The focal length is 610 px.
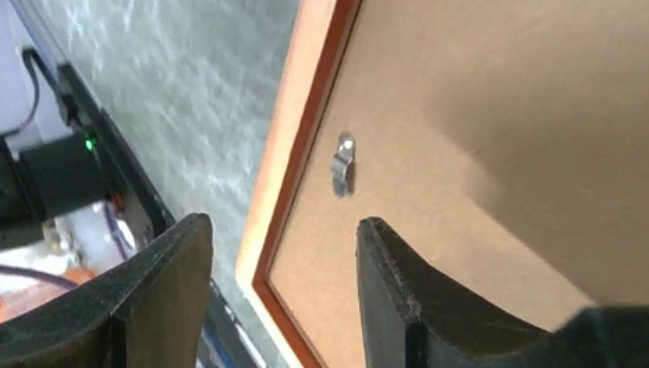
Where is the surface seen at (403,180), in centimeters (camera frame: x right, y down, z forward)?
(2.3, -0.1, 18.0)

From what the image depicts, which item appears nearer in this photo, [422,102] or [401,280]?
[401,280]

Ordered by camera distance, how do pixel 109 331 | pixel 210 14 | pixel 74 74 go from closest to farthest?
pixel 109 331, pixel 210 14, pixel 74 74

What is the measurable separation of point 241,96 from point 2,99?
2.008 feet

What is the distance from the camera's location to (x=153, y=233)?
0.448 meters

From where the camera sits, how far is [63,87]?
52.6 centimetres

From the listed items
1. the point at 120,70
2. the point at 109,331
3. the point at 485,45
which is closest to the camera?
the point at 109,331

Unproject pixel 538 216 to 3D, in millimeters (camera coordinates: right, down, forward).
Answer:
(50, 7, 143)

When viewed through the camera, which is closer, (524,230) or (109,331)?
(109,331)

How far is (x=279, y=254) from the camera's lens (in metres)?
0.273

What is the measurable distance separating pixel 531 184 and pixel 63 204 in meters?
0.416

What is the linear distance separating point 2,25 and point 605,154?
0.728m

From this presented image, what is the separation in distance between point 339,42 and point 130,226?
1.227 feet

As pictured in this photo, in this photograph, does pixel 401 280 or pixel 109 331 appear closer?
pixel 109 331

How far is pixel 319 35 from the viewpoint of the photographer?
0.564 ft

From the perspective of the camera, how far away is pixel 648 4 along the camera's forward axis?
105 mm

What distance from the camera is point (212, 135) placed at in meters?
0.315

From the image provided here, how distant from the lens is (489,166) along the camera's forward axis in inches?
5.89

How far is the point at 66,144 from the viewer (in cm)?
47.8

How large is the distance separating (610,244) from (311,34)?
9.7cm

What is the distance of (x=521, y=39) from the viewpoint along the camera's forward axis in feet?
0.422

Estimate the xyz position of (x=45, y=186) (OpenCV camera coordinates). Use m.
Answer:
(-0.216, 0.001, 0.459)

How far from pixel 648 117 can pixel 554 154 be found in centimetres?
2.3
